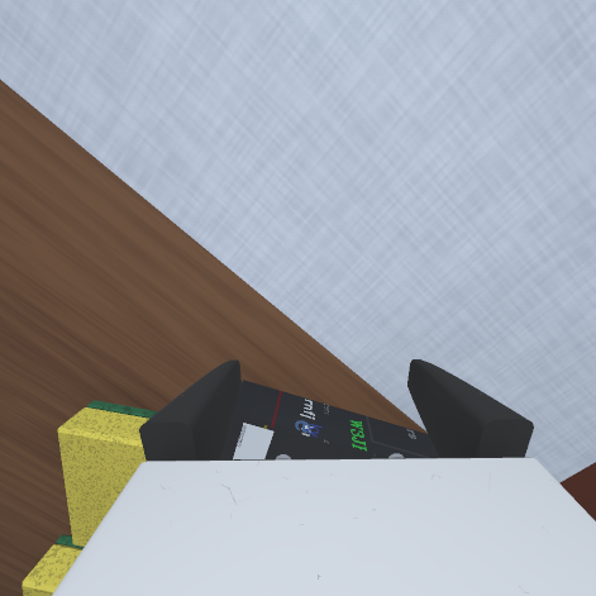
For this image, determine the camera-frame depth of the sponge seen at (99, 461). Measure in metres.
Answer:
0.158 metres
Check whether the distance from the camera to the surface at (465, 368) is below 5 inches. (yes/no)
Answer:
no
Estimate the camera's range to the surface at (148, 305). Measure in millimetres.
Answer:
160 millimetres
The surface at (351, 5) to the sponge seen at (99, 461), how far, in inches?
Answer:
10.0 inches
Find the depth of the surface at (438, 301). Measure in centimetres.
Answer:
14.4 centimetres
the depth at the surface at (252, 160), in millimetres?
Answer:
135 millimetres
